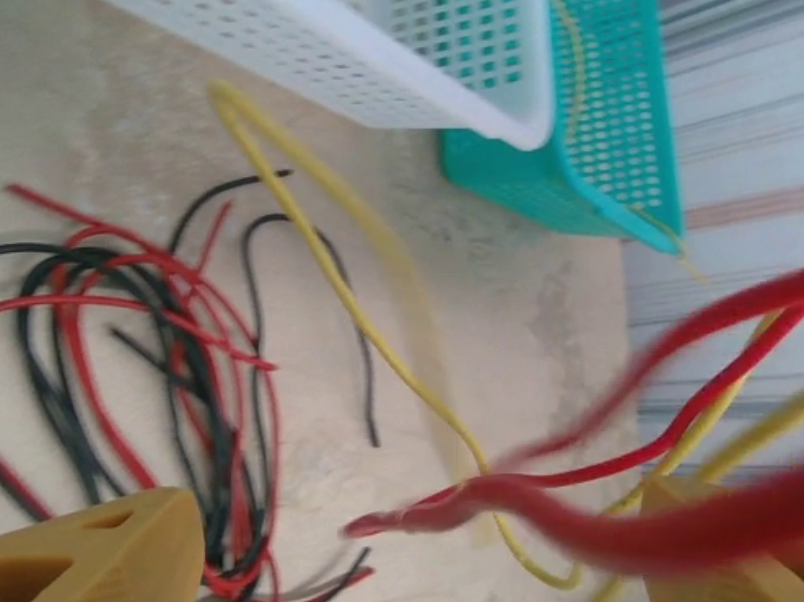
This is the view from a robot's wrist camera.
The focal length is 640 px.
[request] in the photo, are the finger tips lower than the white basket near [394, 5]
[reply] yes
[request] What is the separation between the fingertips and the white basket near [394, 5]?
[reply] 374mm
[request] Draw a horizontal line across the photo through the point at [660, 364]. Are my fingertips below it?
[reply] yes
